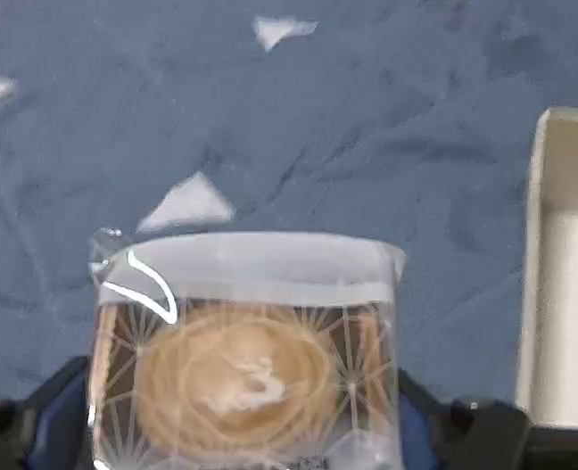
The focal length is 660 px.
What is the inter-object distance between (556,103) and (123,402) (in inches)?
11.51

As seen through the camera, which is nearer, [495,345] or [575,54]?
[495,345]

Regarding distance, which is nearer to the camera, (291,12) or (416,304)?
(416,304)

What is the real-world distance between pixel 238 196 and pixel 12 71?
19.1 centimetres

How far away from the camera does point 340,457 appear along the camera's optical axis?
0.112m

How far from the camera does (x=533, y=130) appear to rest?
31.7 cm

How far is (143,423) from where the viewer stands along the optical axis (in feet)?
0.381

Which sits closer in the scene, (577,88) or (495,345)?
(495,345)

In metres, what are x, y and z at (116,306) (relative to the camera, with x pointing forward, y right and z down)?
(0.132, -0.035, 0.015)

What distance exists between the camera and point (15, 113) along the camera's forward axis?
356 mm

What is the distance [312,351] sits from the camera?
125mm

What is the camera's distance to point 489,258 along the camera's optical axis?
0.267 metres

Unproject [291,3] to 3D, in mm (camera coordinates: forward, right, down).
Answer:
(432, 3, -157)

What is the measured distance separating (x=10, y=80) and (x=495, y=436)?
0.376 m

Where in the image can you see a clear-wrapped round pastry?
(245, 390)

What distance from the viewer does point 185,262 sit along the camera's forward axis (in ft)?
0.456

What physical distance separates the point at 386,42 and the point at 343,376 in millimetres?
302

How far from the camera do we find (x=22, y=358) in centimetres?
24.5
